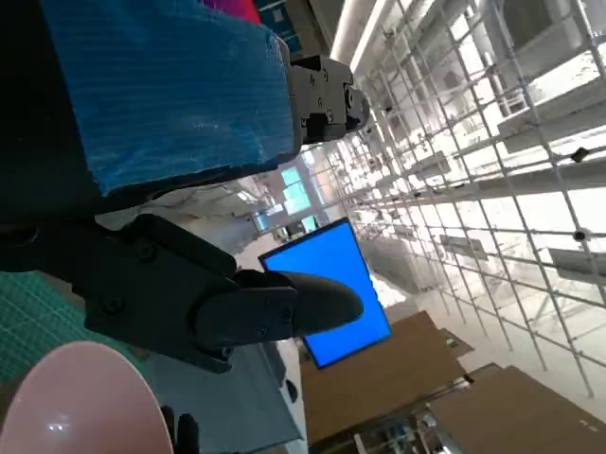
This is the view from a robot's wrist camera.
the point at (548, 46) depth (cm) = 267
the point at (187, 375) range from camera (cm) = 107
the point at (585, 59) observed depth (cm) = 247
